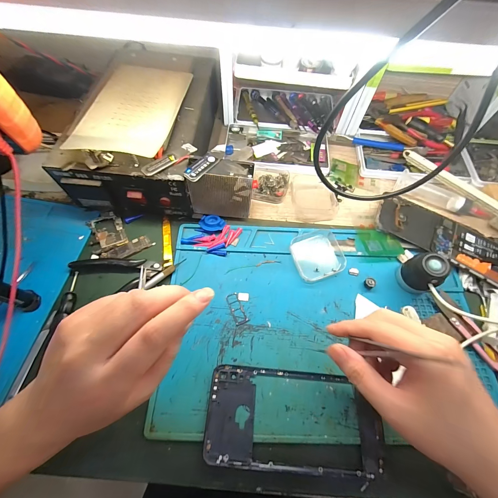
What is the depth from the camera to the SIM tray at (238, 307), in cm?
30.2
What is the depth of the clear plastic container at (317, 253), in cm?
33.5
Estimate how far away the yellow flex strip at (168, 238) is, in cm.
34.1
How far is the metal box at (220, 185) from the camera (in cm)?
32.7
